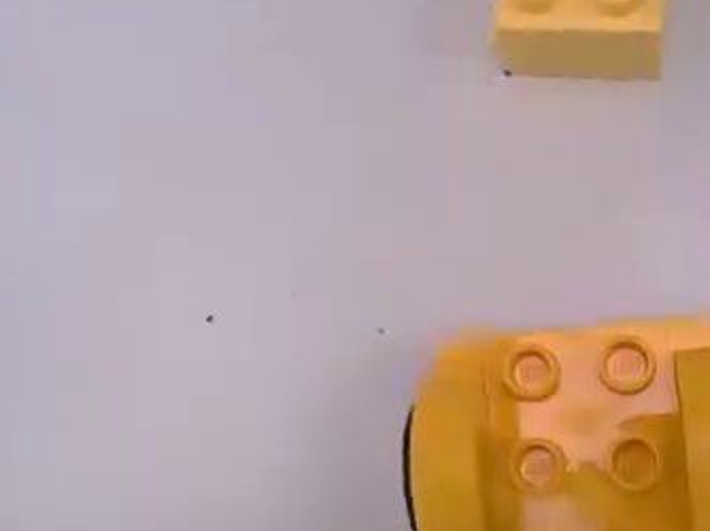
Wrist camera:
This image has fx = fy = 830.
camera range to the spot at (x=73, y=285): 0.20 m
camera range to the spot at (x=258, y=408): 0.18 m
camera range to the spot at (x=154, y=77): 0.21 m
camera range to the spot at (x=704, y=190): 0.16 m
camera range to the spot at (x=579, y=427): 0.14 m
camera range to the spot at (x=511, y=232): 0.17 m
